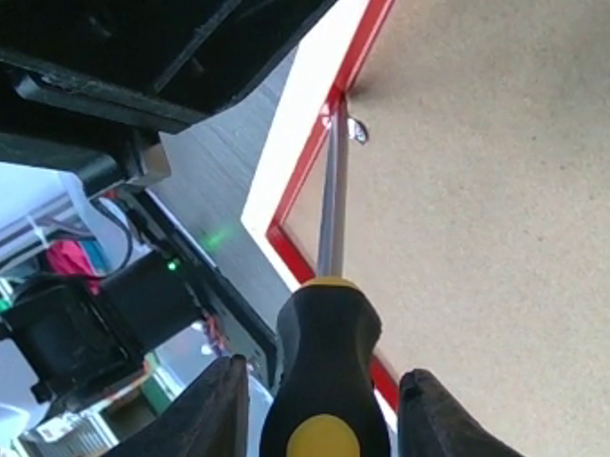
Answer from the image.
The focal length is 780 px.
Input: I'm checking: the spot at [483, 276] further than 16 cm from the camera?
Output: Yes
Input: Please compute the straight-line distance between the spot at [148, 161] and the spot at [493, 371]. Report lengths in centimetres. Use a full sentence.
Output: The actual distance between the spot at [148, 161] and the spot at [493, 371] is close to 15 cm.
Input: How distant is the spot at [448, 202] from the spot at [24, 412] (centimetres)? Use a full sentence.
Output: A string stretched from the spot at [24, 412] to the spot at [448, 202] would measure 35 cm.
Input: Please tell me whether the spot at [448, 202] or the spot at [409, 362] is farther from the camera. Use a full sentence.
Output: Between the spot at [448, 202] and the spot at [409, 362], the object deeper in the scene is the spot at [409, 362].
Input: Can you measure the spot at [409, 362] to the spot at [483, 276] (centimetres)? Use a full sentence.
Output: The vector from the spot at [409, 362] to the spot at [483, 276] has a length of 9 cm.
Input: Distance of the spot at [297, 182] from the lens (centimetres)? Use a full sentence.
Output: The z-distance from the camera to the spot at [297, 182] is 31 cm.
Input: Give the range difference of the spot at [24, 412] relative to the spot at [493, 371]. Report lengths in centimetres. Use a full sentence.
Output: The spot at [24, 412] is farther from the camera than the spot at [493, 371] by 22 cm.
